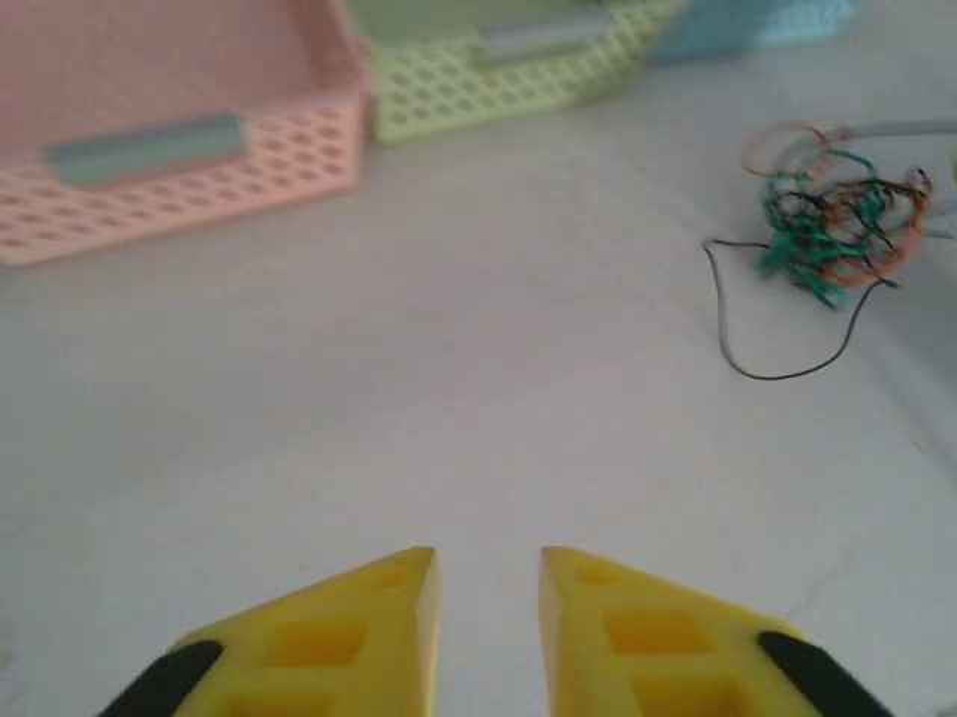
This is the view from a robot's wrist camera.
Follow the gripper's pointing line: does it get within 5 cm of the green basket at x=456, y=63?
No
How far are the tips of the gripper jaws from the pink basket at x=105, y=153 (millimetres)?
252
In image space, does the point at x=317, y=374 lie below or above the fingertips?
Above
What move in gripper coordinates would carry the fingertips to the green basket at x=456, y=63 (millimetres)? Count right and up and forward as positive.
(-16, 79, 292)
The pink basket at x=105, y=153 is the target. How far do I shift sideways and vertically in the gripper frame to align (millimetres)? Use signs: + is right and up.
(-161, 43)
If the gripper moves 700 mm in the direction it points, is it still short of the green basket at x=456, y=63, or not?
No
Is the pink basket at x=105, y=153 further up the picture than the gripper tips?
Yes
